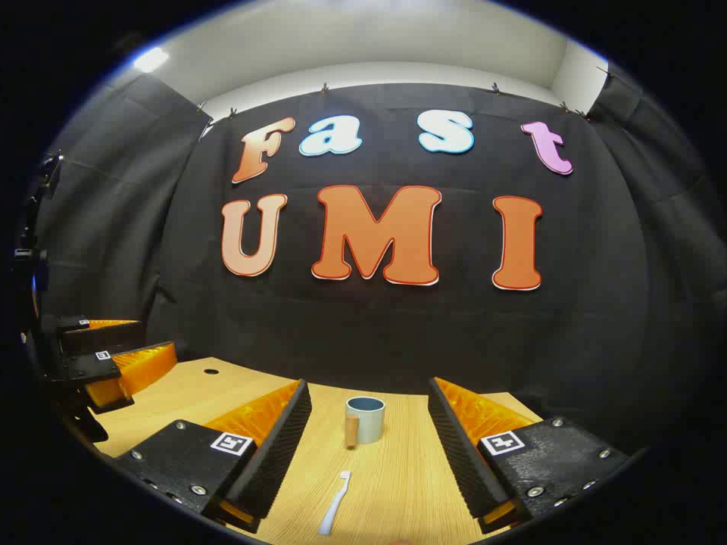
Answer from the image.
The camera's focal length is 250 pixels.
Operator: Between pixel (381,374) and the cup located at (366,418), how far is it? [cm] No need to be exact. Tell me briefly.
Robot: Best guess: 31 cm.
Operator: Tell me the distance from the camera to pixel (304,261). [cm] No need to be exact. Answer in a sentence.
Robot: The camera is 69 cm from pixel (304,261).
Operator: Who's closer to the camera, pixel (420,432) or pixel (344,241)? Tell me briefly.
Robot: Pixel (420,432), it seems.
